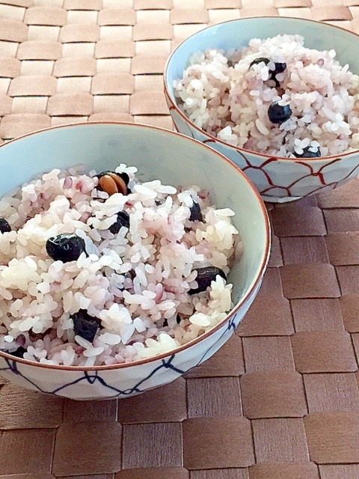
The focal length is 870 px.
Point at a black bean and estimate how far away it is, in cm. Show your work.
Location: (65, 247)
Endpoints: (46, 248), (84, 245)
Span in the image = √((84 − 46)² + (248 − 245)²) = 38 px
True span ≈ 1.5 cm
Depth = focal length × true span ÷ span in the image = 870 × 1.5 ÷ 38 = 34.3 cm
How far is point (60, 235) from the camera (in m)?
0.345
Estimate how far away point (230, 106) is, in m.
0.440
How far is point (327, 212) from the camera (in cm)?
44.1
